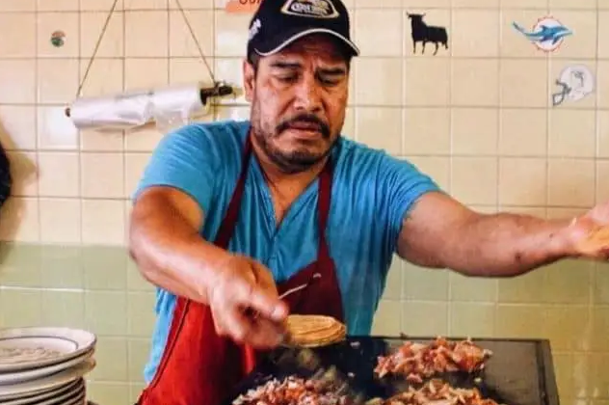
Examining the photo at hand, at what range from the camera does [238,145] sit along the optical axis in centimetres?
180

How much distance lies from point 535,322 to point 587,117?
2.05 ft

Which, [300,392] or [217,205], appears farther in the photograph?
[217,205]

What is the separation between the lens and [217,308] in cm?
110

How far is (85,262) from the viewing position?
2.69m

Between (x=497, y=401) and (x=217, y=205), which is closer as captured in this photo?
(x=497, y=401)

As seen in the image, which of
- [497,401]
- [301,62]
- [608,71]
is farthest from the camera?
[608,71]

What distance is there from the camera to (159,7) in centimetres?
259

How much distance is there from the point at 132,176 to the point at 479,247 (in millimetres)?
1345

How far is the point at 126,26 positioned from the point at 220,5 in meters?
0.30

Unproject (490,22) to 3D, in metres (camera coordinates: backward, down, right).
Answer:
(-2.45, -0.53, 0.55)

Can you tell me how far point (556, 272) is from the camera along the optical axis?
8.12ft

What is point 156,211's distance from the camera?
1.46 m

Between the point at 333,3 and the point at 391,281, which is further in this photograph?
the point at 391,281

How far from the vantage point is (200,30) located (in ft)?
8.46

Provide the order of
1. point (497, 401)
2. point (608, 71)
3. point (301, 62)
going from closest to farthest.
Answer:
point (497, 401) → point (301, 62) → point (608, 71)

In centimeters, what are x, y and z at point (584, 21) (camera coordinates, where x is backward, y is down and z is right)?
(-242, -53, 82)

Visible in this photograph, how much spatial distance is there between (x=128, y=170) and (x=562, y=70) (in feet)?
4.44

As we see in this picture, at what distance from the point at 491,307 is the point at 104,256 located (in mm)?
1212

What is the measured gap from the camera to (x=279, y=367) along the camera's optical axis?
1.45 metres

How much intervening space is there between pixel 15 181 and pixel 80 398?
1.63 meters

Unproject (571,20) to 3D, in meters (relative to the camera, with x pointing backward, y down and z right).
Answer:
(-2.43, -0.53, 0.78)

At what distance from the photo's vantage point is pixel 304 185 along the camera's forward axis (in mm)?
1809
